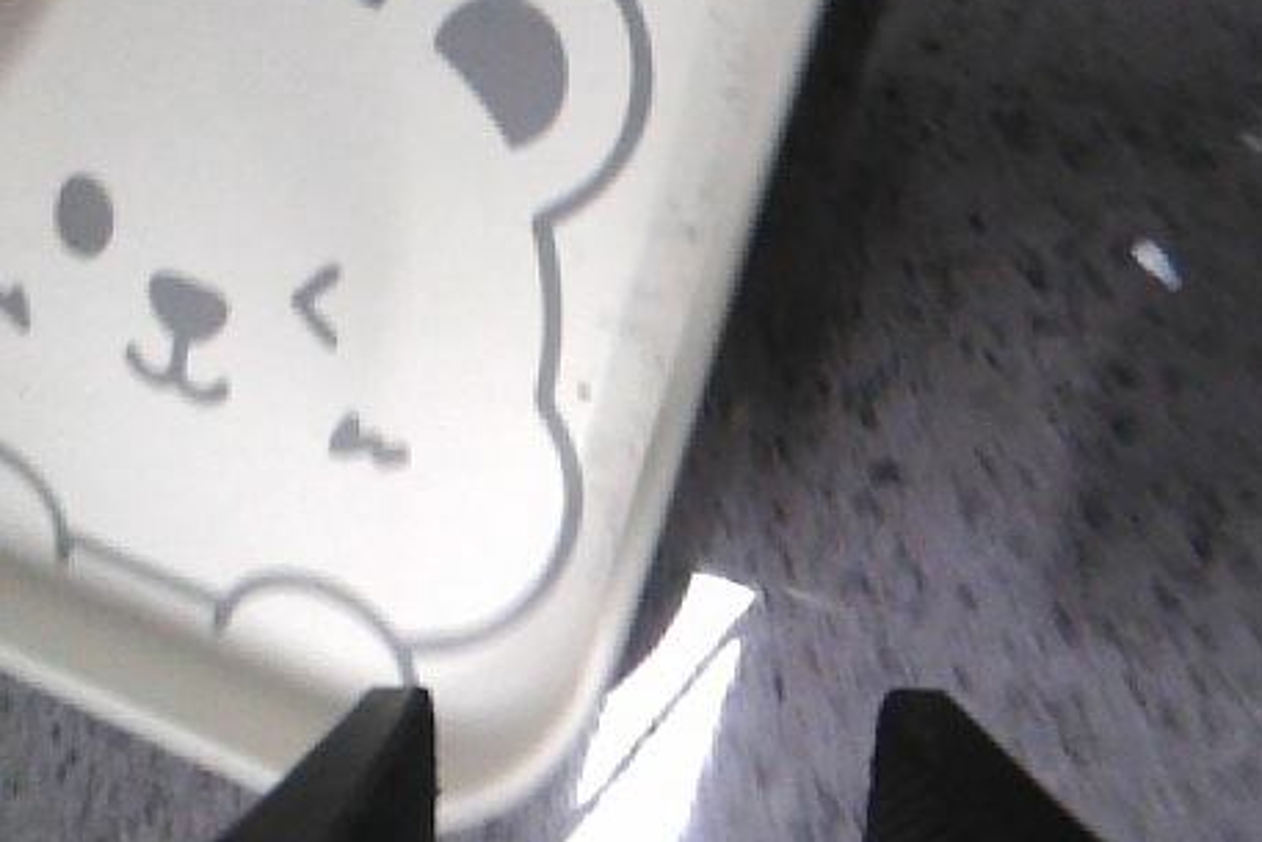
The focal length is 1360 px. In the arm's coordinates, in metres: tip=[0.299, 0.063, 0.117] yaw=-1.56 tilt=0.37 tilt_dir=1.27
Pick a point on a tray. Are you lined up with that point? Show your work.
Tray: at (258, 277)
Going straight down, the gripper lands at: (787, 617)
Offset right in the picture ≈ -0.070 m
Offset up in the picture ≈ 0.036 m
Picture right, in the arm's axes = (cos(yaw), sin(yaw)) = (cos(-1.56), sin(-1.56)) = (0.011, -1.000)
Picture up, in the arm's axes = (-sin(yaw), cos(yaw)) = (1.000, 0.011)
Move = offset right × picture right + offset up × picture up = -0.070 × (0.011, -1.000) + 0.036 × (1.000, 0.011) = (0.035, 0.070) m
Goal = tip + move = (0.299, 0.063) + (0.035, 0.070) = (0.334, 0.133) m
Distance to move = √(0.035² + 0.070²) = 0.078 m
Lined up (within 0.02 m)? 0.078 ≥ 0.02, so no
